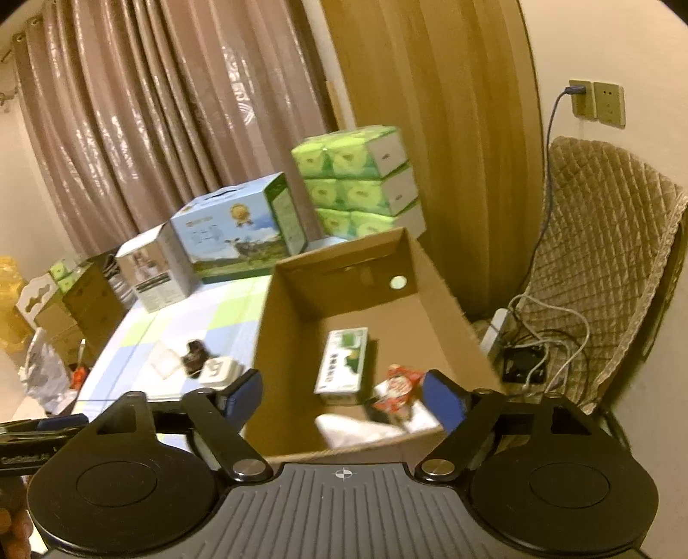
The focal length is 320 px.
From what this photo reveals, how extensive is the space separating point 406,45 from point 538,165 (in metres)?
0.48

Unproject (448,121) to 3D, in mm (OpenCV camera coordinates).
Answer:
(255, -426, 664)

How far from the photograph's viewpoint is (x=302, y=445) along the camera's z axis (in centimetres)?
36.0

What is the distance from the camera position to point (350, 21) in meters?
0.52

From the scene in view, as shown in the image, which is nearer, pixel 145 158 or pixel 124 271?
pixel 124 271

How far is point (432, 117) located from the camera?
2.159 feet

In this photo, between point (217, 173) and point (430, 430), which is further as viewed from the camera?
point (217, 173)

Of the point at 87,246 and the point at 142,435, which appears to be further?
the point at 87,246

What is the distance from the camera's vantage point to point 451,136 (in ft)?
2.25

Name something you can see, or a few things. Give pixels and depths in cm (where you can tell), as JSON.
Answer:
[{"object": "red-and-white packet", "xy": [397, 387], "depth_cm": 34.0}, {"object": "dark wrapped snack", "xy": [194, 351], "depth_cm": 52.6}, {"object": "green-and-white carton", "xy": [343, 360], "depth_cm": 42.9}, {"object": "power strip", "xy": [494, 330], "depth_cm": 73.9}, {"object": "quilted chair", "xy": [602, 266], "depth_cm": 51.6}, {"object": "open cardboard box", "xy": [296, 309]}]

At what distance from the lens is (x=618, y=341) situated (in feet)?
1.54

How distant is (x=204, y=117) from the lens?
1.29 m

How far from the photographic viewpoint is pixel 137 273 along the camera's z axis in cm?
70.1

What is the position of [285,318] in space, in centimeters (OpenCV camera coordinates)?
(-8.3, 3.0, 47.3)

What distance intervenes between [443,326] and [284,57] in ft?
4.77

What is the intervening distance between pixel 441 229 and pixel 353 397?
0.58m

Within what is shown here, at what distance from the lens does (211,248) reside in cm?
73.1

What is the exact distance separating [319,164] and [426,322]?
42.1 centimetres
